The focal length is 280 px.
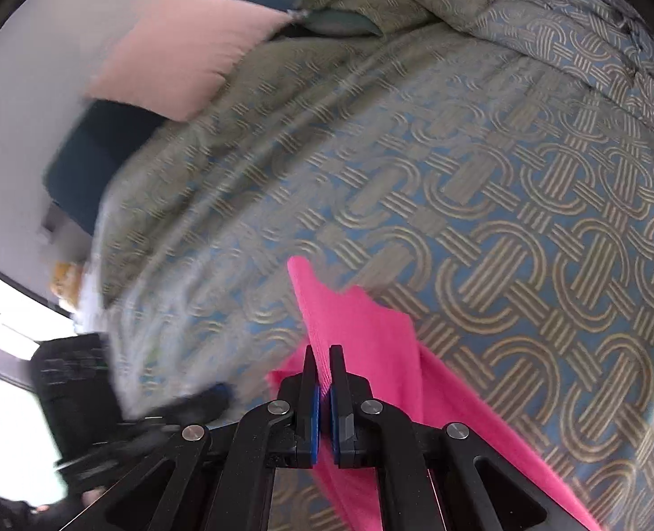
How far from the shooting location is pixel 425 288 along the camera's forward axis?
183 millimetres

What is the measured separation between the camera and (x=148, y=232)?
0.390 metres

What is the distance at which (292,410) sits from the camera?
0.076 m

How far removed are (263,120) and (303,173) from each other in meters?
0.168

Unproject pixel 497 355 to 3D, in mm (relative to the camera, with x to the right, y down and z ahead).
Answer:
(105, 53, 141)

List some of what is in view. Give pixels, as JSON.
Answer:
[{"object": "pink pants", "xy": [368, 348]}, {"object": "pink pillow", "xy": [189, 44]}]

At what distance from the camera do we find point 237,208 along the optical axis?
330mm

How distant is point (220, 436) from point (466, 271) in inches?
6.84

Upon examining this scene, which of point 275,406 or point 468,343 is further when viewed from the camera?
point 468,343

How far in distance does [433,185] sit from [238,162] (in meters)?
0.273

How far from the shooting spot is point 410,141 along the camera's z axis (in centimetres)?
25.4

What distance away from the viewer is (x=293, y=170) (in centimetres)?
31.3

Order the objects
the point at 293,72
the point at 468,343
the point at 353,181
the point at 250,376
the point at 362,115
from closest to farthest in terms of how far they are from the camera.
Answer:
the point at 468,343 → the point at 250,376 → the point at 353,181 → the point at 362,115 → the point at 293,72

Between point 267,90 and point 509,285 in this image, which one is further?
point 267,90

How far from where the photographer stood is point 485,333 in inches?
5.93

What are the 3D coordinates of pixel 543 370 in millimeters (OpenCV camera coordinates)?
(133, 61, 121)

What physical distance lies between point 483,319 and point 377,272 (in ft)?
0.280

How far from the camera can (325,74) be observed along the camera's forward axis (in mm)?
381
